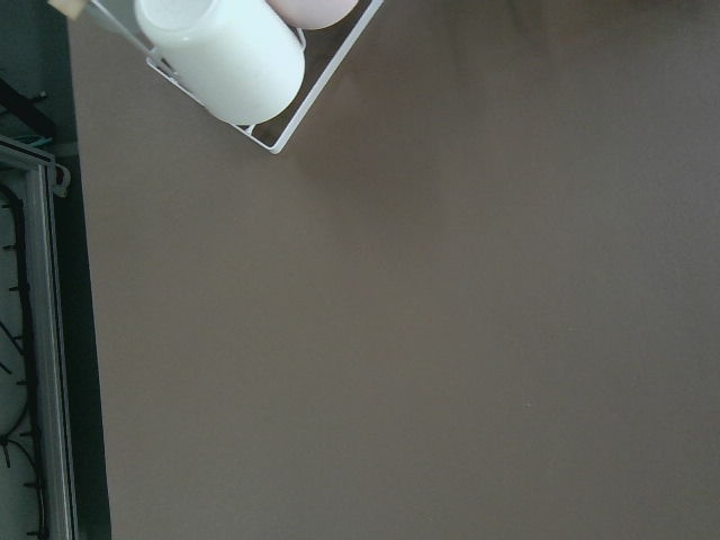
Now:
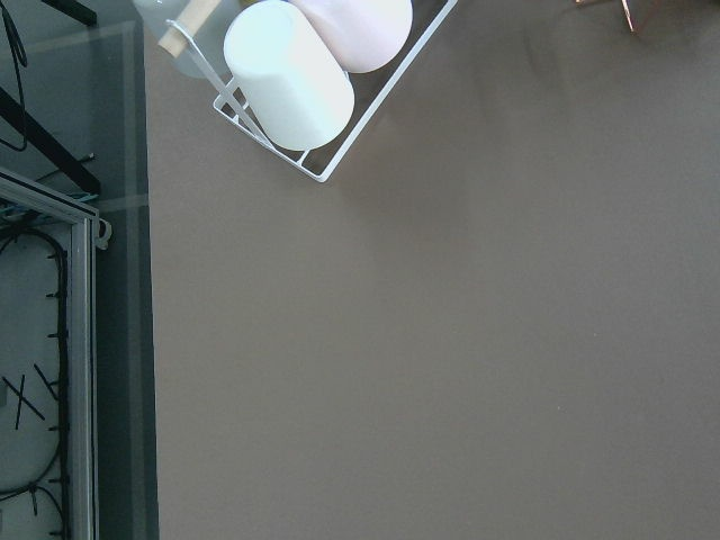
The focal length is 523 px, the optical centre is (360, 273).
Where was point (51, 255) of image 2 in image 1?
[5, 205]
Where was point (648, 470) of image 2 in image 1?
[618, 470]
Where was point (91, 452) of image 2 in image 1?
[62, 406]
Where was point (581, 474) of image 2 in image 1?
[548, 473]
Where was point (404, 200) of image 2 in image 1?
[367, 176]
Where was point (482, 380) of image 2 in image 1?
[448, 376]
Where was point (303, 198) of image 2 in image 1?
[253, 171]
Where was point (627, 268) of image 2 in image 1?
[608, 256]
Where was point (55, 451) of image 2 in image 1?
[24, 405]
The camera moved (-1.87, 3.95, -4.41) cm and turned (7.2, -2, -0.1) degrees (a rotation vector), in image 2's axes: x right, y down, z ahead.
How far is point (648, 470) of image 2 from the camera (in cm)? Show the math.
In image 1: (618, 470)
Lens distortion: small
With the camera's turn undone = (618, 470) rotated by (-7.2, 2, 0.1) degrees = (657, 554)
Parallax in y = 554 − 470 = 84 px
Pixels from centre = 554 − 273 = 281 px
Depth = (focal length × move down − pixels from centre × move ahead) ÷ parallax = (523 × 3.95 − 281 × (-4.41)) ÷ 84 = (2065.85 − (-1239.21)) ÷ 84 = 3305.06 ÷ 84 = 39.3 cm
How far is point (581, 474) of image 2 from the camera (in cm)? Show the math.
In image 1: (548, 473)
Lens distortion: small
With the camera's turn undone = (548, 473) rotated by (-7.2, 2, 0.1) degrees = (580, 556)
Parallax in y = 556 − 474 = 82 px
Pixels from centre = 556 − 273 = 283 px
Depth = (focal length × move down − pixels from centre × move ahead) ÷ parallax = (523 × 3.95 − 283 × (-4.41)) ÷ 82 = (2065.85 − (-1248.03)) ÷ 82 = 3313.88 ÷ 82 = 40.4 cm
